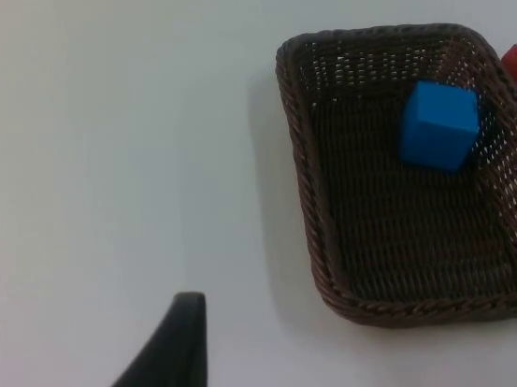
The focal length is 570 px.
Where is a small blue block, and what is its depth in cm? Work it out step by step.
Position in the image: (440, 124)
Opposite edges: (432, 166), (448, 86)
Size in pixels = √((448 − 432)² + (166 − 86)²) = 82 px
Physical size ≈ 6.8 cm
Depth = focal length × physical size / size in pixels = 570 × 6.8 / 82 = 47.3 cm
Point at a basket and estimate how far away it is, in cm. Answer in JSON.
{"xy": [411, 246], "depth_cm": 45.4}
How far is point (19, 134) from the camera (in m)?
0.556
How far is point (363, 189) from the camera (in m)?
0.491
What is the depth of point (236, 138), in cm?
54.8
